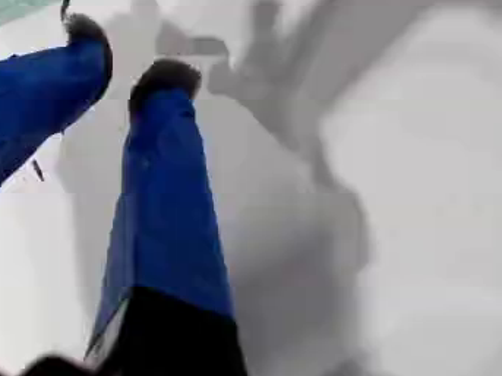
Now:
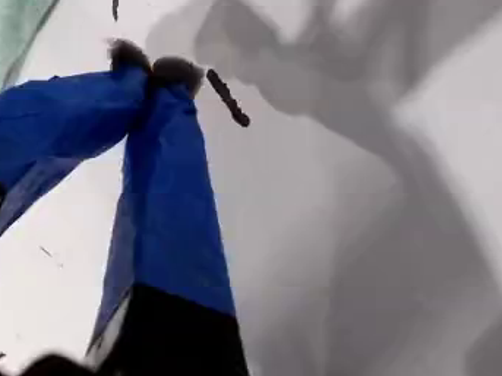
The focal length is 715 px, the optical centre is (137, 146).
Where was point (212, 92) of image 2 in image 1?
hidden
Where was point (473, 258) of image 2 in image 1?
[339, 306]
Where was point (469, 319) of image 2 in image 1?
[322, 351]
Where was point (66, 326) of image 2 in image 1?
out of view
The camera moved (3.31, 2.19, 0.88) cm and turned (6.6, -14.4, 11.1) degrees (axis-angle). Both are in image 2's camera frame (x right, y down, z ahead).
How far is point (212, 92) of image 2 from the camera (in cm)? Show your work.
Same point in image 1: hidden, so can't triangulate
Depth by eye ≈ 17.8 cm
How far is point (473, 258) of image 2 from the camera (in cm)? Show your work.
Same point in image 1: (339, 306)
Lens distortion: small
Without the rotation = (339, 306) rotated by (-6.6, 14.4, -11.1) degrees = (604, 352)
Parallax in x = 604 − 473 = 131 px
Pixels from centre = 604 − 137 = 467 px
Depth = (focal length × move right − pixels from centre × move ahead) / parallax = (715 × 3.31 − 467 × 0.88) / 131 = (2366.65 − 410.96) / 131 = 1955.69 / 131 = 14.9 cm
